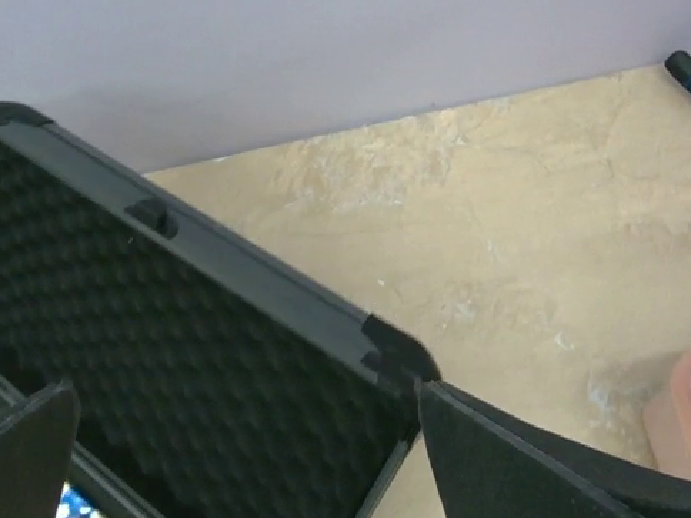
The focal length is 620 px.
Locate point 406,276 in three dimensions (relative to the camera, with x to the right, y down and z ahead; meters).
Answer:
(0.046, 0.013, 0.504)

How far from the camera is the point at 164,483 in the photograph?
16.40 inches

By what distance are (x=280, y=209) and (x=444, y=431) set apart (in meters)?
0.417

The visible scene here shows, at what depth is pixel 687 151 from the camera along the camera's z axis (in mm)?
516

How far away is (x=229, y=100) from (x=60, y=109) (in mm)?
133

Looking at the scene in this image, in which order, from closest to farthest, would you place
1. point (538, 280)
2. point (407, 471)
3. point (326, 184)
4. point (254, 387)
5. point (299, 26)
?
point (254, 387) < point (299, 26) < point (407, 471) < point (538, 280) < point (326, 184)

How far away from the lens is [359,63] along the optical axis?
477mm

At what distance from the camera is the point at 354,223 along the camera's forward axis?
0.522 meters

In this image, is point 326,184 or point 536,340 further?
point 326,184

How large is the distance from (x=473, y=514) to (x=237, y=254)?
0.222 meters

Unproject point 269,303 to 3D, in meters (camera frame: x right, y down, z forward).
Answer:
(-0.038, 0.021, 0.298)

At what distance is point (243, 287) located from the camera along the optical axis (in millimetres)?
302

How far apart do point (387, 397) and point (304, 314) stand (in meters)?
0.054

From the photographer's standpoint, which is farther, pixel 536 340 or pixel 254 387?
pixel 536 340

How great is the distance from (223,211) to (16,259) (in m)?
0.181

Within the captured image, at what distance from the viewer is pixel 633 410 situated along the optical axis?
458 mm

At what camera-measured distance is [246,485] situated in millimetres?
384

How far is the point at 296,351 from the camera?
1.062ft

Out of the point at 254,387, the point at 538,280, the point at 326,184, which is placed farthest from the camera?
the point at 326,184

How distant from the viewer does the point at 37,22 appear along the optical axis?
376mm

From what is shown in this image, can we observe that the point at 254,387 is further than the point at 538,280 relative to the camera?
No

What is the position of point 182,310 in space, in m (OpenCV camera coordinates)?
(-0.096, 0.030, 0.355)

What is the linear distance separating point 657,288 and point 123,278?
378mm
